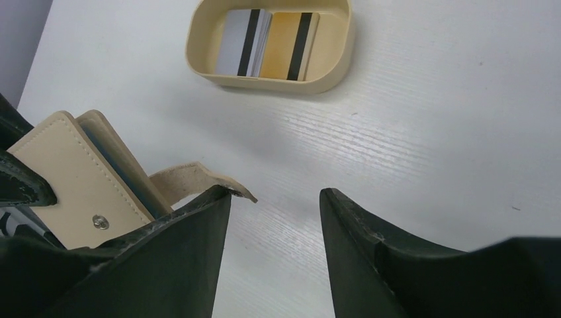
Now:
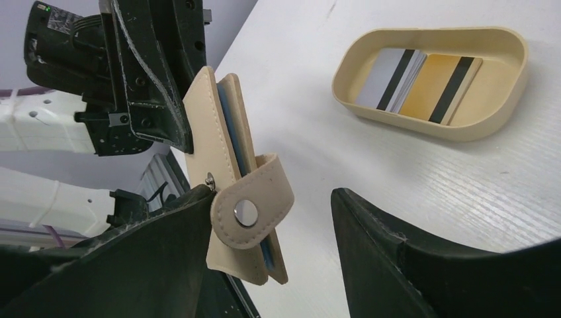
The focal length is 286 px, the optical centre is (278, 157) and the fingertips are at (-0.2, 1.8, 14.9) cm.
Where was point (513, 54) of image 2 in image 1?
[340, 7]
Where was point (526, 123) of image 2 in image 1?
[362, 68]
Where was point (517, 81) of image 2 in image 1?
[348, 31]
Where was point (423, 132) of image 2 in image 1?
[285, 90]
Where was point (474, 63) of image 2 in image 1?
[313, 18]
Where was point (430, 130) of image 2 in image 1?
[290, 87]
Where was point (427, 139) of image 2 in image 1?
[289, 97]
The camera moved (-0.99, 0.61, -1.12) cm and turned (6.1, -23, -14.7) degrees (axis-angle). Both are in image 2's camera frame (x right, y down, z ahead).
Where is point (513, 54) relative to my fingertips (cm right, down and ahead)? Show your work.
Same point in image 1: (340, 7)
Lens distortion: small
Corrected for the turn = (340, 7) rotated by (-6.1, 23, 14.7) degrees = (514, 56)
Disparity in y = 56 − 54 = 2 px, too small to triangulate
Depth ≈ 25.7 cm
Right of the camera ≈ 21.4 cm
Down from the camera ≈ -9.4 cm
Offset = (right, down, depth) − fingertips = (21.4, -9.4, 25.7) − (-0.2, 1.8, 14.9) = (21.6, -11.2, 10.8) cm
Would closing now pinch that exact spot? no
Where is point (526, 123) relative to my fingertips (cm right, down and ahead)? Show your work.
Same point in image 1: (362, 68)
Lens distortion: small
Corrected for the turn = (362, 68) rotated by (-6.1, 23, 14.7) degrees = (530, 129)
Disparity in y = 129 − 123 = 6 px, too small to triangulate
Depth ≈ 24.9 cm
Right of the camera ≈ 22.0 cm
Down from the camera ≈ -3.0 cm
Offset = (right, down, depth) − fingertips = (22.0, -3.0, 24.9) − (-0.2, 1.8, 14.9) = (22.2, -4.8, 10.0) cm
Would closing now pinch that exact spot? no
